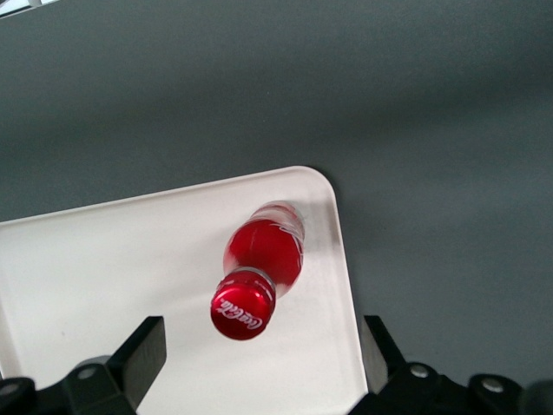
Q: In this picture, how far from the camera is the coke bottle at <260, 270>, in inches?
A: Around 7.3 in.
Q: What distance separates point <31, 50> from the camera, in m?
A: Around 0.316 m.
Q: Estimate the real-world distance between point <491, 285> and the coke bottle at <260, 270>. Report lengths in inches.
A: Around 10.0 in.
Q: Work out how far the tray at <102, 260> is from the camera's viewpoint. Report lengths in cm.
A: Around 33.5 cm.
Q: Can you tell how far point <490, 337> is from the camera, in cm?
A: Around 32.1 cm.
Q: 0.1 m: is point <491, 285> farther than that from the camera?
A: Yes.
